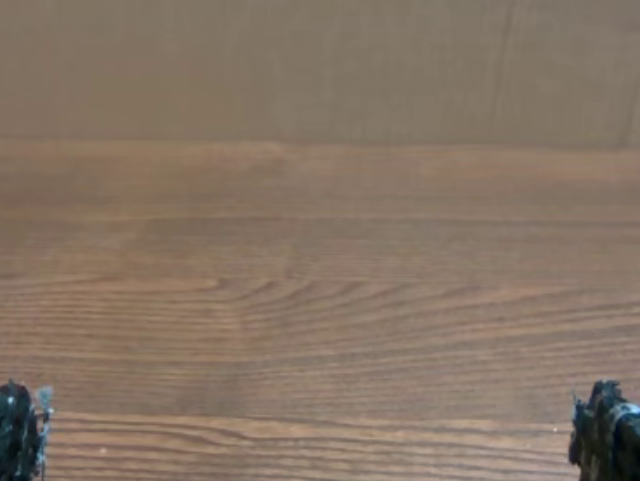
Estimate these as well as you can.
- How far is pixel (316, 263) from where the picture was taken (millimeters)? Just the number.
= 424
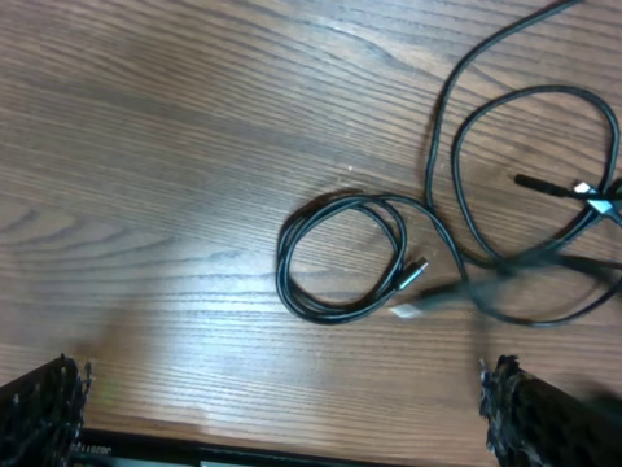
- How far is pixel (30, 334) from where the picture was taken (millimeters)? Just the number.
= 317
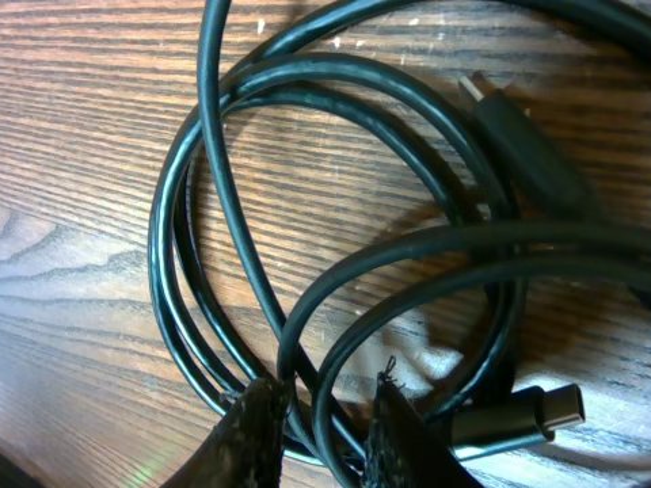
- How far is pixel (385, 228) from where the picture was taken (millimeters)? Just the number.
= 103
